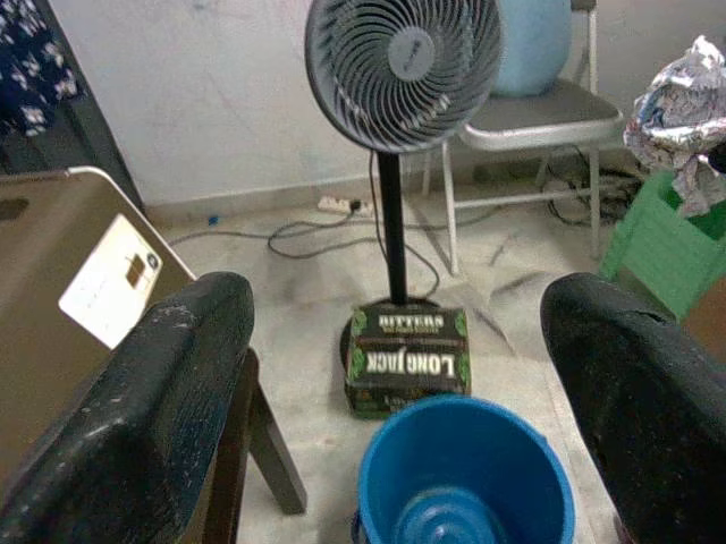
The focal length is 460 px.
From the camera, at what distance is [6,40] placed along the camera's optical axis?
81.0 cm

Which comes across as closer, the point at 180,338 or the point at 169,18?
the point at 180,338

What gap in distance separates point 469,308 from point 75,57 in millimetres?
1172

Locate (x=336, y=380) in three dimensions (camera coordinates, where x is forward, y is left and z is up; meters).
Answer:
(0.997, 0.067, -0.231)

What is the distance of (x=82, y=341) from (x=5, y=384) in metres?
0.051

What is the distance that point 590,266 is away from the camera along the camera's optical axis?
1.226 m

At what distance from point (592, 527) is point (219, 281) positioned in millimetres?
897

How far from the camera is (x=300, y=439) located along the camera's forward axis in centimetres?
90.5

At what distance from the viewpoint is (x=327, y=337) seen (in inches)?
42.65

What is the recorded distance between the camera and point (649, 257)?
3.393 ft

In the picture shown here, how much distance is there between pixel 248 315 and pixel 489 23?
2.010 feet

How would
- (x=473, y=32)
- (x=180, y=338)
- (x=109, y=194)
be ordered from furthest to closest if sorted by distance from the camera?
(x=473, y=32), (x=109, y=194), (x=180, y=338)

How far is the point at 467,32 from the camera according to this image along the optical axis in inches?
23.05

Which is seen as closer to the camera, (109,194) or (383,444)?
(109,194)

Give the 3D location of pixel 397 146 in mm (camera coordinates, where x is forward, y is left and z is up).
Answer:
(631, -41, 174)

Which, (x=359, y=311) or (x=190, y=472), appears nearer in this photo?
(x=190, y=472)

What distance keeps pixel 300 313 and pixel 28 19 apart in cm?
80.4

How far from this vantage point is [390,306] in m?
0.939

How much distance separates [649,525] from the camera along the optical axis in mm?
67

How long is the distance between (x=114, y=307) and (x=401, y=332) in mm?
650

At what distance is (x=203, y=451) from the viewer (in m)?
0.076

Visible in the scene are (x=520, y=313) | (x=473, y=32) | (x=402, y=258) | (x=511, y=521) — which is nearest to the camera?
(x=473, y=32)

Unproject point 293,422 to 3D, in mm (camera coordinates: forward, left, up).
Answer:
(931, 150, -301)
